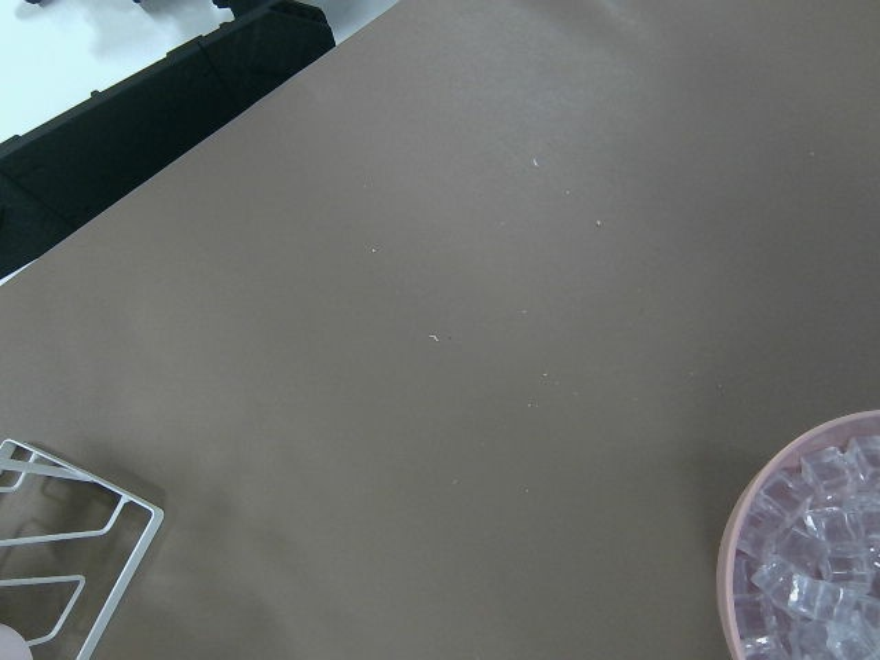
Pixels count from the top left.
- the ice located at (827, 468) real width: 1 in
